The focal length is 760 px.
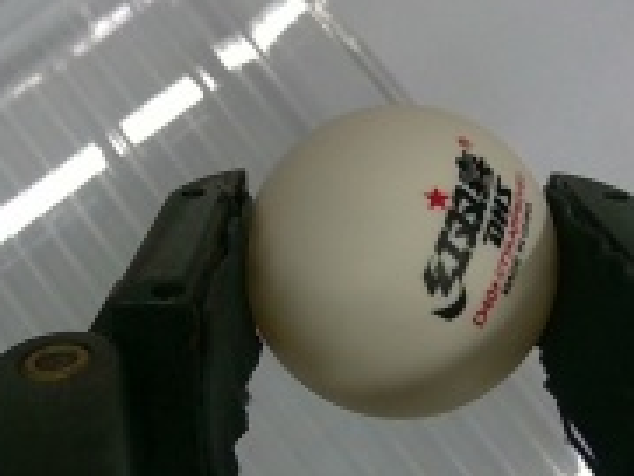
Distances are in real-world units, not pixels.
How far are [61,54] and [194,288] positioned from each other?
0.589 ft

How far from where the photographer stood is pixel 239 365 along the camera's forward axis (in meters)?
0.091

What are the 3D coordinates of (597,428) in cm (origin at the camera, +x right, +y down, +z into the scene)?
(3.1, 2.1, 8.5)

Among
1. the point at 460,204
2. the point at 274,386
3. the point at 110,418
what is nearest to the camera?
the point at 110,418

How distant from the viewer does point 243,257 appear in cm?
9.6

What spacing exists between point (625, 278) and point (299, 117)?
0.159 metres

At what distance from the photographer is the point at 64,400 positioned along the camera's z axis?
0.217 feet

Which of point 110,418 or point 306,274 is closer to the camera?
point 110,418

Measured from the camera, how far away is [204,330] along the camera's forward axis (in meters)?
0.077

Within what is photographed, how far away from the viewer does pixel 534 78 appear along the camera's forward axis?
0.752 feet

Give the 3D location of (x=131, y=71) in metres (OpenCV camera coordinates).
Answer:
(-0.057, -0.051, 0.231)

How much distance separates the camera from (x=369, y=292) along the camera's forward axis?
0.279 feet

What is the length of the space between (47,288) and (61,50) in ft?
0.238

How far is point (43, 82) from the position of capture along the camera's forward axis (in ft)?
0.757

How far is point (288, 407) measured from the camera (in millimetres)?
221

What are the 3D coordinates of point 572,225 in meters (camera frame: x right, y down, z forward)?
(0.031, -0.002, 0.092)

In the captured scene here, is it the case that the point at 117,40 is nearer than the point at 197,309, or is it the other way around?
the point at 197,309

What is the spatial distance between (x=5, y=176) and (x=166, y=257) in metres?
0.165

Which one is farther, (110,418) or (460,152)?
(460,152)

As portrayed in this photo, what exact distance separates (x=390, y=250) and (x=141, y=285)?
2.7 centimetres

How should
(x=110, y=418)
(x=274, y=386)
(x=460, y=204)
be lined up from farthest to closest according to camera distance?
(x=274, y=386)
(x=460, y=204)
(x=110, y=418)

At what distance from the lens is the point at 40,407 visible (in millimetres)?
65
